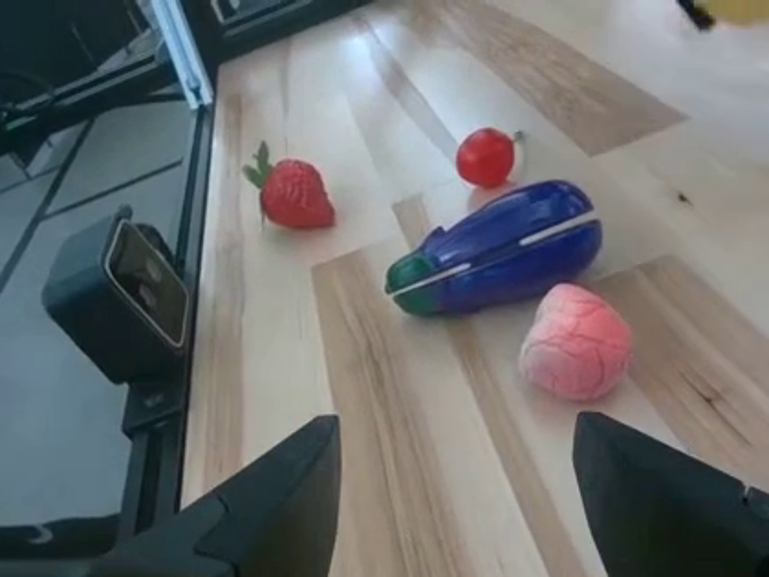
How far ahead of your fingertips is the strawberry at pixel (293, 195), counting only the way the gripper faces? That'd be 18.1cm.
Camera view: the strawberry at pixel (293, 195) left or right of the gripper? My answer: left.
